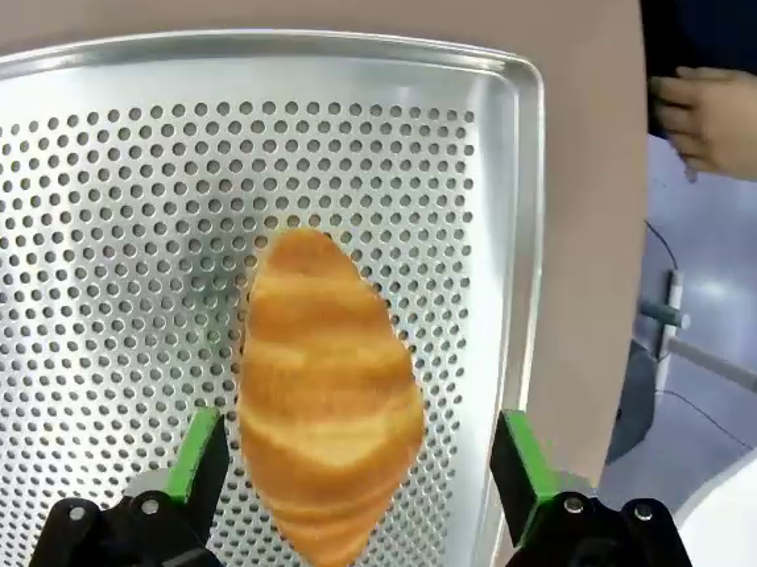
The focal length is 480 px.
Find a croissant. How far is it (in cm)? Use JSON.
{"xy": [329, 397], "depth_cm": 14.6}
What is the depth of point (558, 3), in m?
0.185
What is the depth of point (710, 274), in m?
1.526
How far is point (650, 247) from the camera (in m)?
1.402
